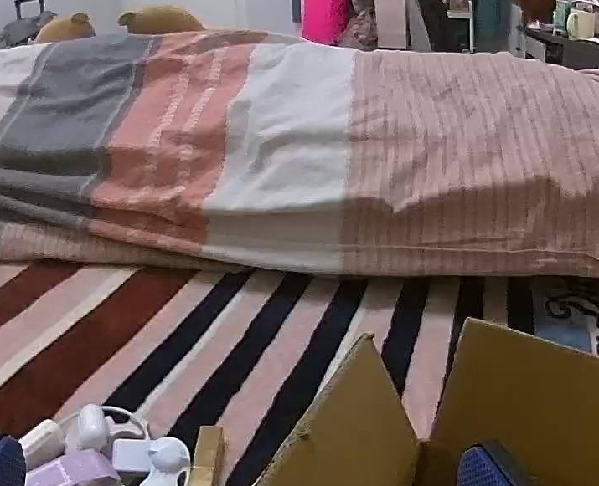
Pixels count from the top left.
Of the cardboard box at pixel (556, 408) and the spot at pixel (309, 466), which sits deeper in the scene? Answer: The cardboard box at pixel (556, 408)
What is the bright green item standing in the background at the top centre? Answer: It's bright pink, not green.
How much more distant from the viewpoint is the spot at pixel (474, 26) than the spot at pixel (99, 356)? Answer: Around 2.035 metres
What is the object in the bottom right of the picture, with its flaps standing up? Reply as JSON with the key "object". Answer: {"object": "open cardboard box"}
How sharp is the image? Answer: The image is somewhat soft and grainy, with little fine detail in the background.
